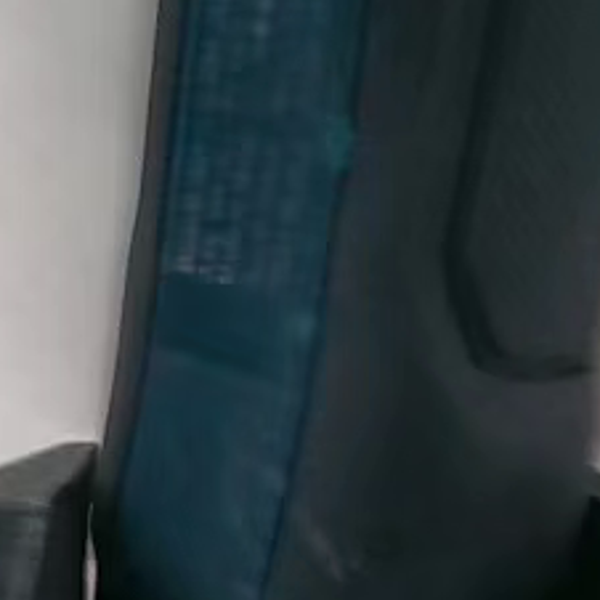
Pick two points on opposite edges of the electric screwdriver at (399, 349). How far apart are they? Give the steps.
Actual span ≈ 3.4 cm
Endpoints: (124, 316), (595, 374)
Span in the image = √((595 − 124)² + (374 − 316)²) = 475 px
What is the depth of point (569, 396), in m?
0.074
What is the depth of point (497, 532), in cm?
7.3
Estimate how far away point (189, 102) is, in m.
0.067
